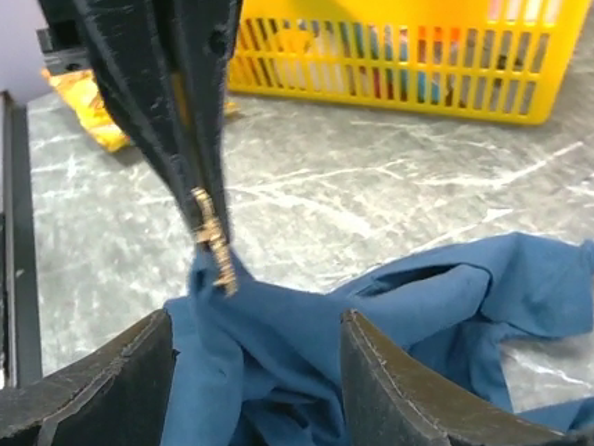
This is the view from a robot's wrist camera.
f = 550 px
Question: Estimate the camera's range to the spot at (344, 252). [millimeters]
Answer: 486 millimeters.

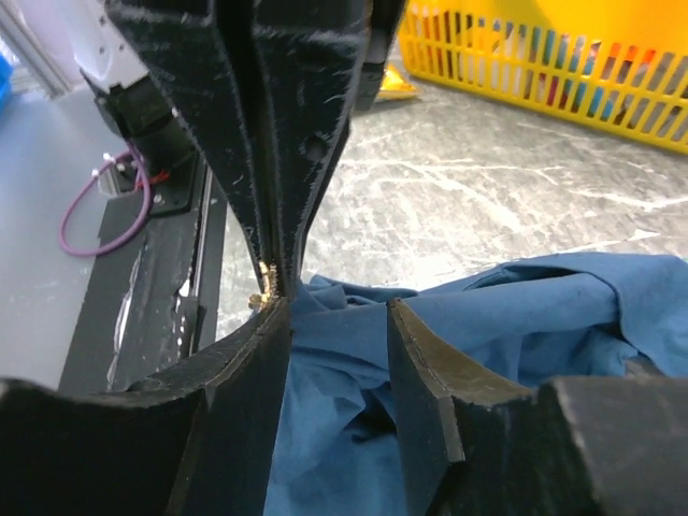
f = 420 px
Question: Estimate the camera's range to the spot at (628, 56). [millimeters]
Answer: 396 millimeters.

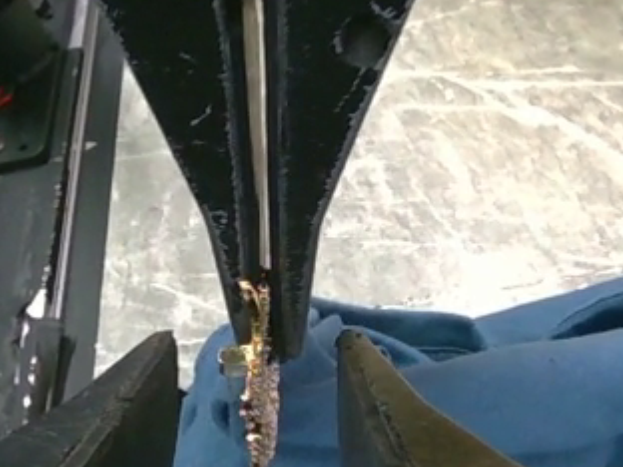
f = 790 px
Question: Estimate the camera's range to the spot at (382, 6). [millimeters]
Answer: 100 millimeters.

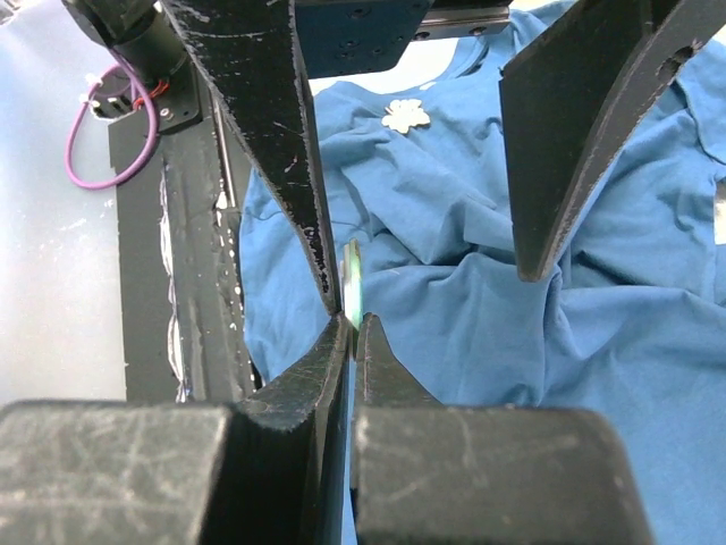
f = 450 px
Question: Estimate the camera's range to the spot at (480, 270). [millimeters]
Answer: 273 millimeters.

